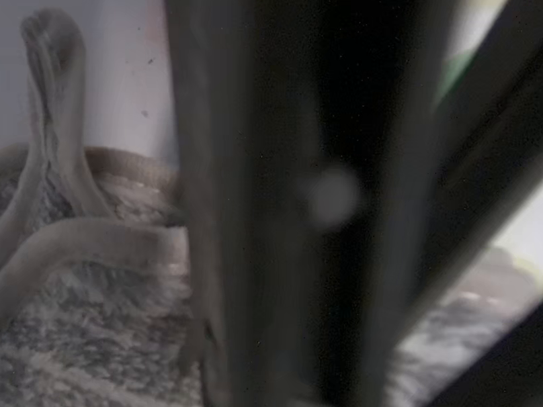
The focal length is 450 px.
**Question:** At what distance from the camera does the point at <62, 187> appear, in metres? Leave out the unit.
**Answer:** 0.111

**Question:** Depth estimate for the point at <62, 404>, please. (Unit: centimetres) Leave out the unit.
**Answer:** 10.1

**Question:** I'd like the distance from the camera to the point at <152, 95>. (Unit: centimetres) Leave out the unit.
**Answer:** 12.1

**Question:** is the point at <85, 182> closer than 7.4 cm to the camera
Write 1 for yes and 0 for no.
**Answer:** 0

